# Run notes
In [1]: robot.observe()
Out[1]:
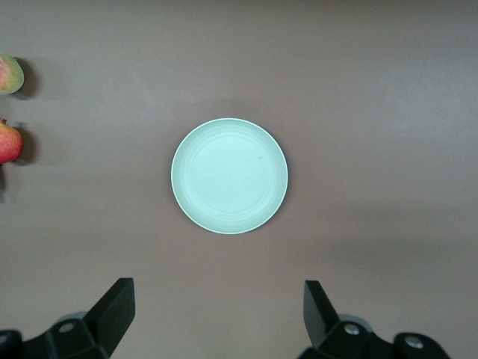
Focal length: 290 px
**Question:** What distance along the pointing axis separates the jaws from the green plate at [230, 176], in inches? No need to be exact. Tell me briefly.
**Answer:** About 17 inches along the axis.

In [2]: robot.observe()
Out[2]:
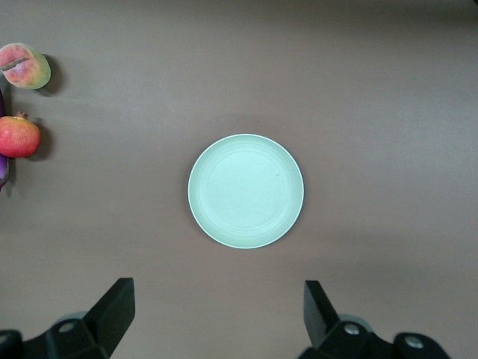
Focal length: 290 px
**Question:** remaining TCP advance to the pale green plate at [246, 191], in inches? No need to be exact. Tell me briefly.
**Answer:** Close to 17 inches.

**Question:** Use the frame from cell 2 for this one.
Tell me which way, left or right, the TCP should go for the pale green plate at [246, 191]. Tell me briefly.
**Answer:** right

